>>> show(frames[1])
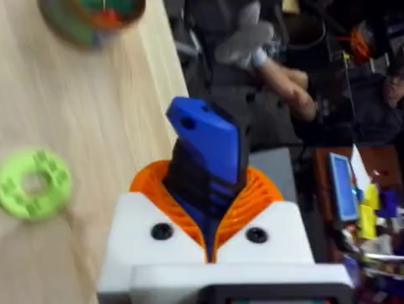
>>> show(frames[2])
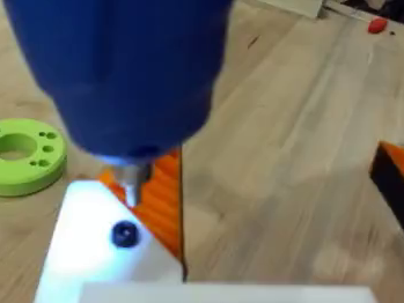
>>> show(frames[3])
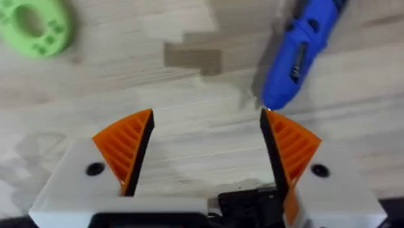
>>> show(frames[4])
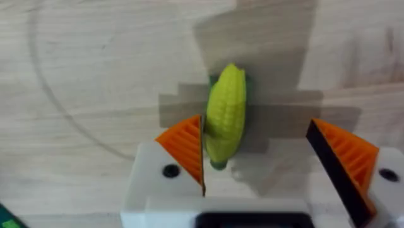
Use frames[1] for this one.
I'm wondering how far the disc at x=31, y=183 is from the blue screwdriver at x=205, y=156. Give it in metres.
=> 0.314 m
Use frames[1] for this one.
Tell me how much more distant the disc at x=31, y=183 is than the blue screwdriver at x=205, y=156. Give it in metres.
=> 0.227 m
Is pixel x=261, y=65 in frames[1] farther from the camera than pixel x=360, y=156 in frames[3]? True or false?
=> true
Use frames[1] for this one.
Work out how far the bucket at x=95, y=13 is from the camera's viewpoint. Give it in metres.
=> 0.423 m
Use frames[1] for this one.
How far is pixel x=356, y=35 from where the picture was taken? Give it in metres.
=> 2.644 m
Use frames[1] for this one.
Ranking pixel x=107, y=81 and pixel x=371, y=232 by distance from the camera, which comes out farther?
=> pixel x=371, y=232
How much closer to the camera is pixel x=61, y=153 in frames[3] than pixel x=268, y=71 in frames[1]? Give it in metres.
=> 1.138 m
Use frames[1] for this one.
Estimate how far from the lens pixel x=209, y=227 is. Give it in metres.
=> 0.164 m
